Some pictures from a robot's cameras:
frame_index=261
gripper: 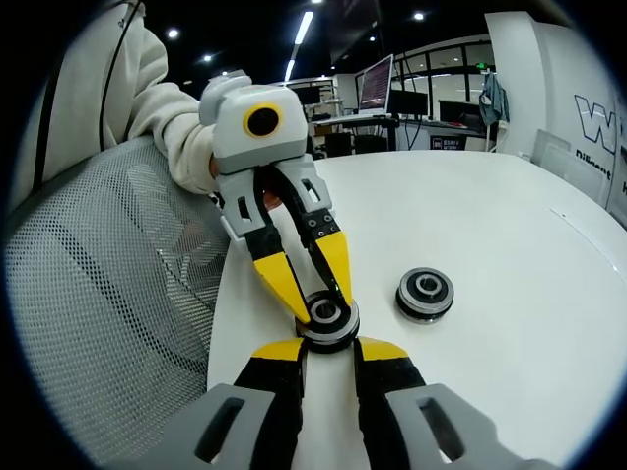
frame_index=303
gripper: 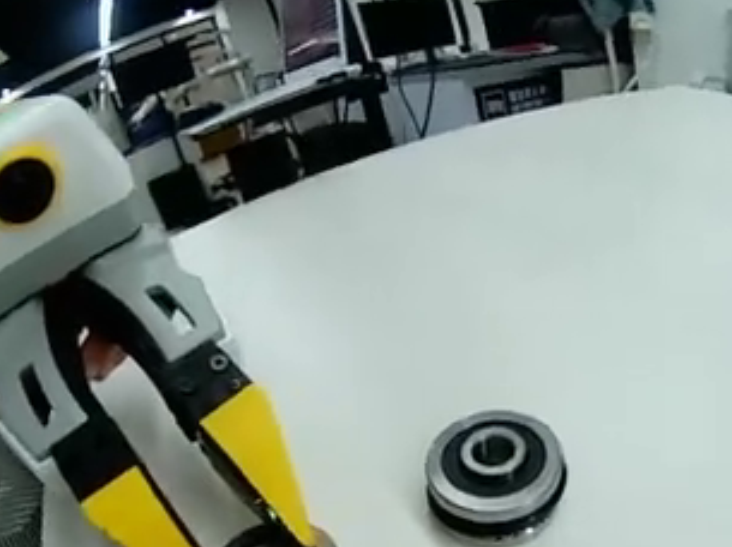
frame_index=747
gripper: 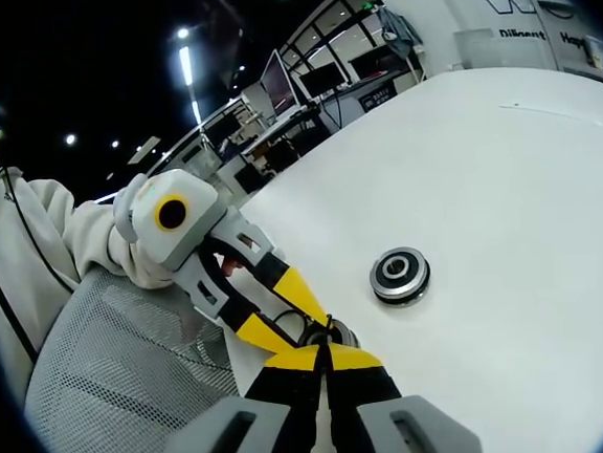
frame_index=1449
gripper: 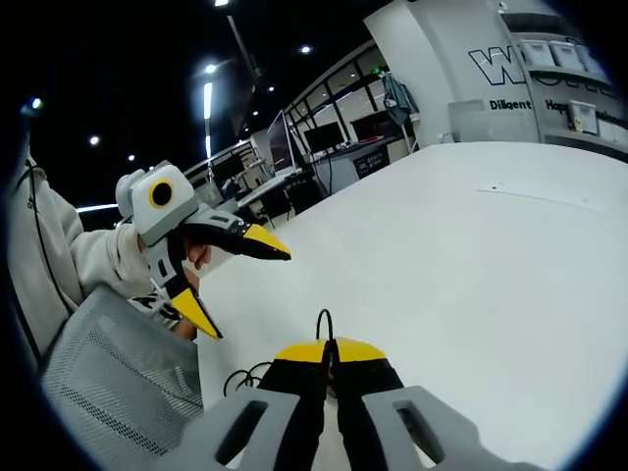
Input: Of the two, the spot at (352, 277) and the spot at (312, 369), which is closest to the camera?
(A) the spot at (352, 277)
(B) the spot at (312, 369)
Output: B
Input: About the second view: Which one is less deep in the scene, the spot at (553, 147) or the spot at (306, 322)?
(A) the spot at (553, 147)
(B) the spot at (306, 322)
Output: B
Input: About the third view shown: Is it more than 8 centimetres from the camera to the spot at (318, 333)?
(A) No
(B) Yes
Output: B
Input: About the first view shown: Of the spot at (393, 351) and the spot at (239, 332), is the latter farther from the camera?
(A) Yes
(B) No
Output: A
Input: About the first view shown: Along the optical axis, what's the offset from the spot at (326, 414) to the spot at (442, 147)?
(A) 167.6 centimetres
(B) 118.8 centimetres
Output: A
